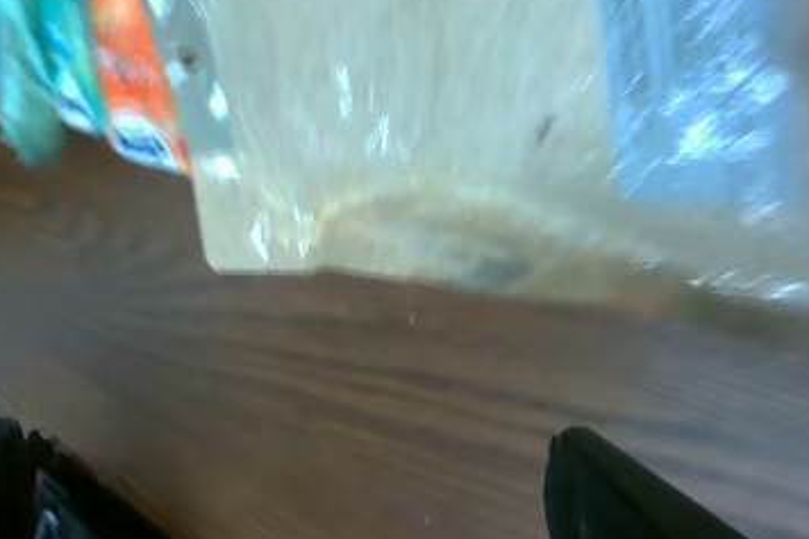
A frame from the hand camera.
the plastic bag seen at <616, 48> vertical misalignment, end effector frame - 3.2 centimetres up
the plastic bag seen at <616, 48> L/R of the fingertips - right
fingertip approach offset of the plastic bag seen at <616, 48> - 8.9 centimetres
